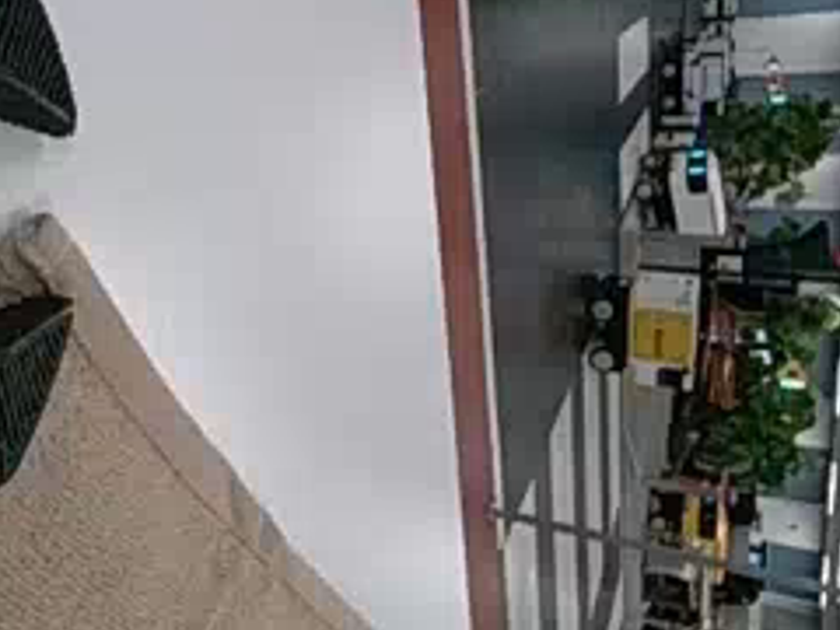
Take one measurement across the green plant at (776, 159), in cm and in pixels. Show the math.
True span ~ 101.3 cm
Endpoints: (774, 108), (779, 199)
Apparent span = sqrt((779 - 774)**2 + (199 - 108)**2) = 91 px
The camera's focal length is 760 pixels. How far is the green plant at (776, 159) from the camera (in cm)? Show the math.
Depth = focal length * true span / apparent span = 760 * 101.3 / 91 = 846.0 cm
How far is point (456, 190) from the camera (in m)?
2.96
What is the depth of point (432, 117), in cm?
271.2
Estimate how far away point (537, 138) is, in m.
3.98
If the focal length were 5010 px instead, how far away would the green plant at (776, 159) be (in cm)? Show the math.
Depth = focal length * true span / apparent span = 5010 * 101.3 / 91 = 5577.1 cm
